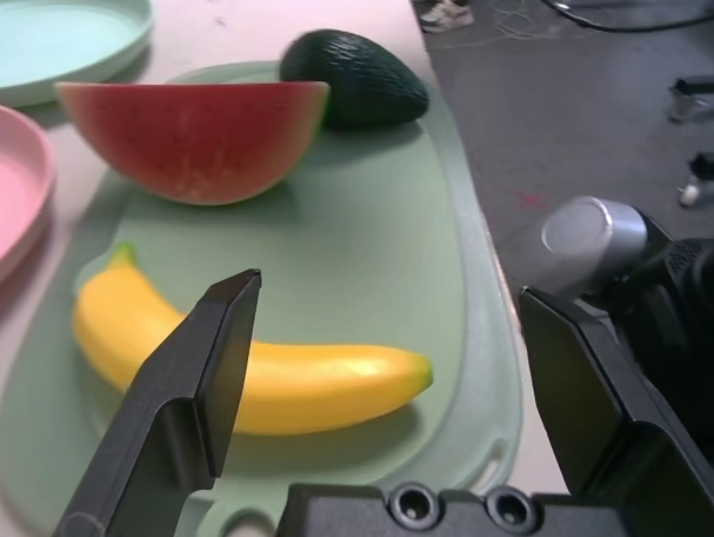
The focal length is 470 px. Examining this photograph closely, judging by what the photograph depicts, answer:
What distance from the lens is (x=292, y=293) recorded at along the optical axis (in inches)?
9.16

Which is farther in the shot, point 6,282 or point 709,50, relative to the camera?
point 709,50

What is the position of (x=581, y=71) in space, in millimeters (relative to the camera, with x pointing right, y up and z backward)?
(799, 702, -1654)

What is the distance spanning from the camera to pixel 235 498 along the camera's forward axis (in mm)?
170

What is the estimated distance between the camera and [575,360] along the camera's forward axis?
96mm

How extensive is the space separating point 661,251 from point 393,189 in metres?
0.28

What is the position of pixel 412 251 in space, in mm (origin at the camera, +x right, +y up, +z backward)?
(30, 9, -250)

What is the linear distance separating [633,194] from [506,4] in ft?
4.00

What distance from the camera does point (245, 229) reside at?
0.852ft

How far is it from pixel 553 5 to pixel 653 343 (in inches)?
80.88

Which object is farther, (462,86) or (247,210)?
(462,86)

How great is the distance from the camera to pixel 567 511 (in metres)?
0.06

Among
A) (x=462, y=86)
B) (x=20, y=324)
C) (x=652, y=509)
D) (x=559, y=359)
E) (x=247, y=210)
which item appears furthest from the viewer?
(x=462, y=86)

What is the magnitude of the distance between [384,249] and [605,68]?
1.80 meters

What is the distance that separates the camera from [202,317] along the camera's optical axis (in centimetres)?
9.7

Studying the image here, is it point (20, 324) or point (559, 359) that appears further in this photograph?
point (20, 324)

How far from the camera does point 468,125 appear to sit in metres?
1.48

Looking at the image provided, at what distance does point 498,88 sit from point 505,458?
5.380 ft

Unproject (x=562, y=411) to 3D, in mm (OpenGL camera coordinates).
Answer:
(44, -31, -100)

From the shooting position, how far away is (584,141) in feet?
4.62

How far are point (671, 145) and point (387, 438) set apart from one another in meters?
1.57

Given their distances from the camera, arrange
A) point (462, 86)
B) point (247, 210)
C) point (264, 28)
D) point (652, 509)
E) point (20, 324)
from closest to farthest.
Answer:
1. point (652, 509)
2. point (20, 324)
3. point (247, 210)
4. point (264, 28)
5. point (462, 86)

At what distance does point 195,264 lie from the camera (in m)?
0.24
